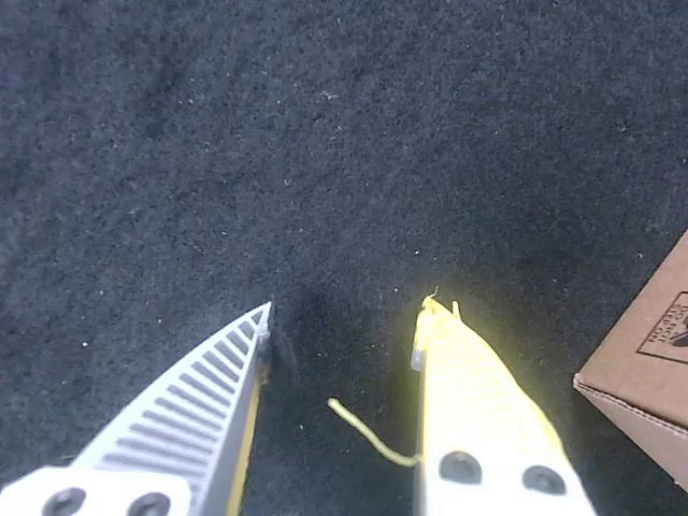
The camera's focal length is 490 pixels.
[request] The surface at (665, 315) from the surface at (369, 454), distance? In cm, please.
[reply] Approximately 8 centimetres
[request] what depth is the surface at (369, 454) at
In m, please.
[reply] Approximately 0.13 metres
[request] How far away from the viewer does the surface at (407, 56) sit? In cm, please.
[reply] Approximately 14 centimetres
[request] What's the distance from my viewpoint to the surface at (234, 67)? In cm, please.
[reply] Approximately 13 centimetres
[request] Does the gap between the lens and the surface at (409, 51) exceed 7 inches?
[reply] No
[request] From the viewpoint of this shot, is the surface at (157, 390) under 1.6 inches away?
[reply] No
